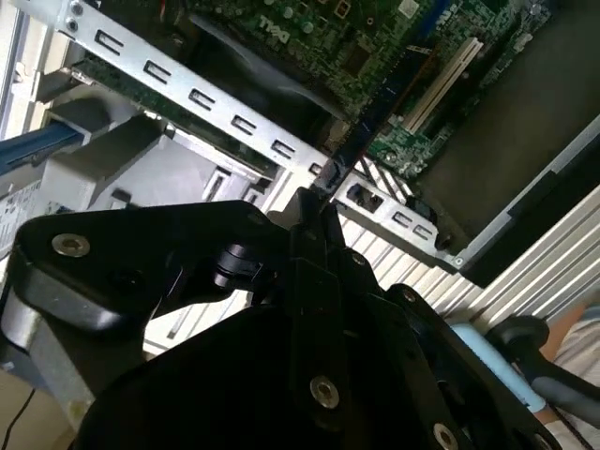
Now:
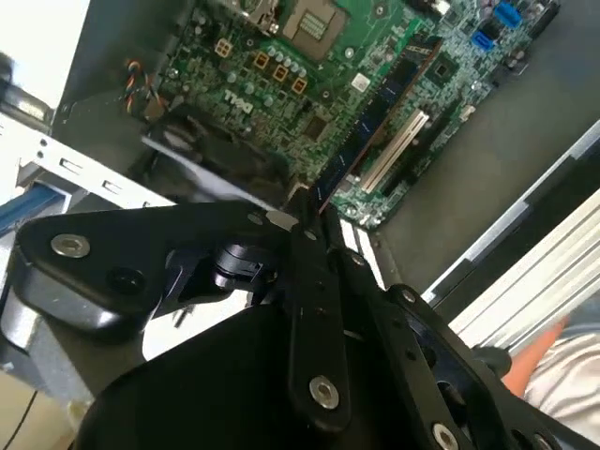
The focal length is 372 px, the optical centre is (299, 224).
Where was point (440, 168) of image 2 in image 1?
[491, 105]
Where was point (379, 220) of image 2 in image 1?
[420, 168]
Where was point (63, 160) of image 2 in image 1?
[100, 33]
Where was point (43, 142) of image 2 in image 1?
[77, 9]
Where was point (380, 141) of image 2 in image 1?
[427, 74]
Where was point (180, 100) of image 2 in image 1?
[214, 21]
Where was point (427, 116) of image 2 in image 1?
[480, 44]
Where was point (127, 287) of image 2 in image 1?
on the gripper
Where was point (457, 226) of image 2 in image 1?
[521, 155]
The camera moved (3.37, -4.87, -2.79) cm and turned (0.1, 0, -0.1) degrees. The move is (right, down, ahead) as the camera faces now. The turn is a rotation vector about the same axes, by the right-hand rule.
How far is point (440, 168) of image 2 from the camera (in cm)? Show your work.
Match in image 1: (491, 105)
Lens distortion: small
Without the rotation = (491, 105) rotated by (-0.1, 0, 0.1) degrees = (491, 106)
Shift in y = 106 - 168 = -62 px
Pixels from centre = 106 - 224 = -118 px
Depth = (focal length · move down - pixels from centre · move ahead) / shift = (372 · (-4.87) - (-118) · (-2.79)) / (-62) = (-1811.64 - 329.22) / (-62) = -2140.86 / (-62) = 34.5 cm
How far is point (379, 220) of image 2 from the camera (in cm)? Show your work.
Match in image 1: (420, 168)
Lens distortion: small
Without the rotation = (420, 168) rotated by (-0.1, 0, 0.1) degrees = (420, 169)
Shift in y = 169 - 220 = -51 px
Pixels from centre = 169 - 224 = -55 px
Depth = (focal length · move down - pixels from centre · move ahead) / shift = (372 · (-4.87) - (-55) · (-2.79)) / (-51) = (-1811.64 - 153.45) / (-51) = -1965.09 / (-51) = 38.5 cm
